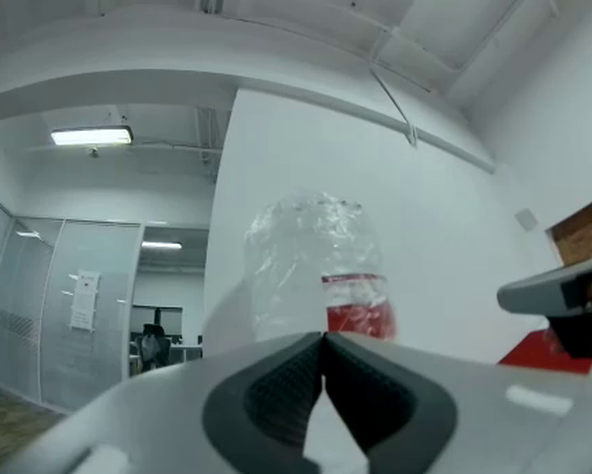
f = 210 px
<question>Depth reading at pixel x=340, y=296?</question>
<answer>26.6 cm.</answer>
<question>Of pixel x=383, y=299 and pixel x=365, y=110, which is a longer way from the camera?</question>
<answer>Pixel x=365, y=110.</answer>
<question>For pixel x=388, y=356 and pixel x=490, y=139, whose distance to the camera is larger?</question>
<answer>Pixel x=490, y=139.</answer>
